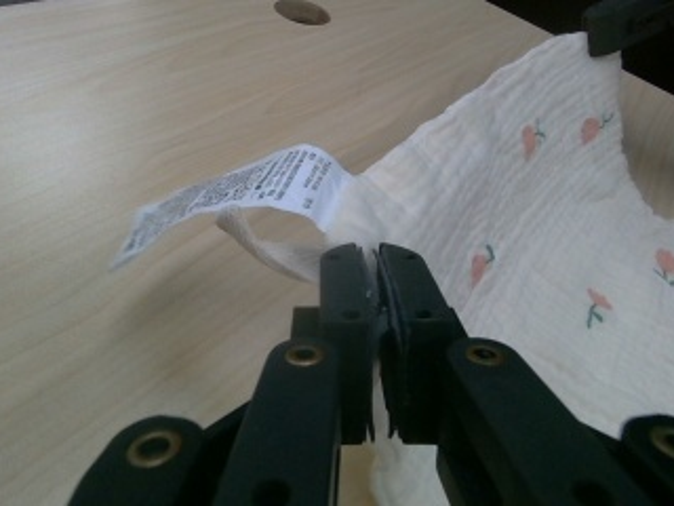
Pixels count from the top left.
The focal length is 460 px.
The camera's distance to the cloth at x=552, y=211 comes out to 26cm.
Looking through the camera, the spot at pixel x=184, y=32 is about 32cm away.
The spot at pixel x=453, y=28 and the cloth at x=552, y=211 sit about 27cm from each other.
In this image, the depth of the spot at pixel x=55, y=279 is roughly 17cm.
